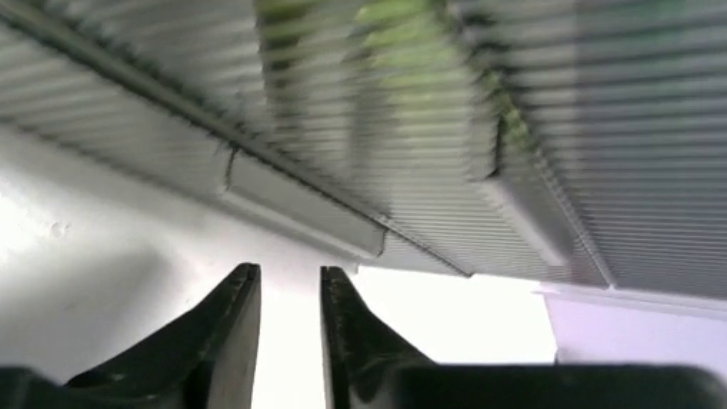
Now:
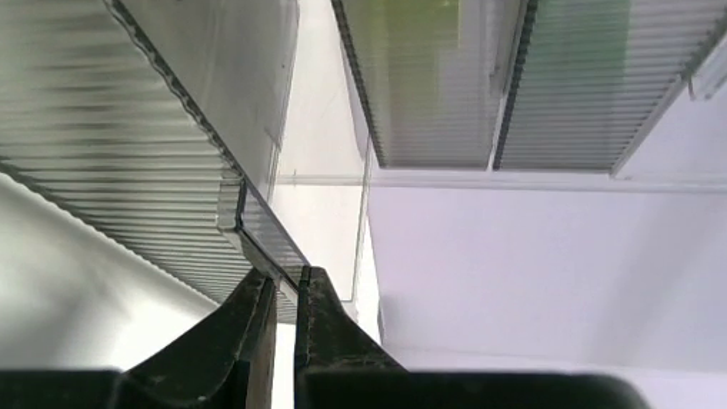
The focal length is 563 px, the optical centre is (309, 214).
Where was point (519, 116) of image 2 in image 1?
[632, 265]
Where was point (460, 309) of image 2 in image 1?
hidden
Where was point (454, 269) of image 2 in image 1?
[651, 330]
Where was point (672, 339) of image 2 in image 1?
out of view
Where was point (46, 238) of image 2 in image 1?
out of view
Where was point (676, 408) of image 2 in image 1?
out of view
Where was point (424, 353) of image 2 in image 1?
out of view
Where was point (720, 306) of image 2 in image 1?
out of view
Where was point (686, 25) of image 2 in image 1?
out of view
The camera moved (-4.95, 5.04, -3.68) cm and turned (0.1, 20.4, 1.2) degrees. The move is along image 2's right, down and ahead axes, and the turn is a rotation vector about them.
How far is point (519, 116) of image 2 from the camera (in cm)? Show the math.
In image 1: (632, 265)
Lens distortion: small
With the camera's turn undone = (632, 265) rotated by (-0.1, -20.4, -1.2) degrees = (404, 256)
Parallax in y = 256 - 116 = 140 px
Pixels from centre = 256 - 214 = 42 px
Depth = (focal length × move down - pixels from centre × move ahead) / parallax = (563 × 5.04 - 42 × (-3.68)) / 140 = (2837.52 - (-154.56)) / 140 = 2992.08 / 140 = 21.4 cm
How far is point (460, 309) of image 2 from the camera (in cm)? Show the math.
In image 1: hidden, so can't triangulate
Depth by eye ≈ 82.4 cm
